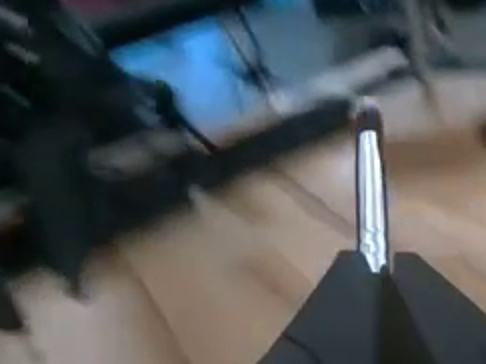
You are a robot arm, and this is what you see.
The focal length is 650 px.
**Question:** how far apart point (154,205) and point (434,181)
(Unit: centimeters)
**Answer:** Around 24.3 centimeters, point to point.

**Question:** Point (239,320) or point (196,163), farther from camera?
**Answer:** point (196,163)

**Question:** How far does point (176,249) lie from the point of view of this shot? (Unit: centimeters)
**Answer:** About 52.5 centimeters.

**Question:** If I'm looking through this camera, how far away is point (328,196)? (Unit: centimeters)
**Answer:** Its depth is about 52.4 centimeters.

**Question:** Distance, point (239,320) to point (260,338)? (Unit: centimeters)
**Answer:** Estimated: 2.8 centimeters.

